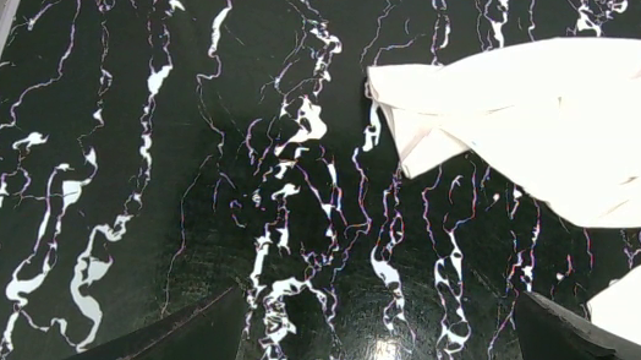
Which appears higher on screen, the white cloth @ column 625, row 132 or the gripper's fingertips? the white cloth @ column 625, row 132
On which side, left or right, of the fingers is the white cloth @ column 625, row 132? right
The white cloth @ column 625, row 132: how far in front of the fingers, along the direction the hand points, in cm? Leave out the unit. 28
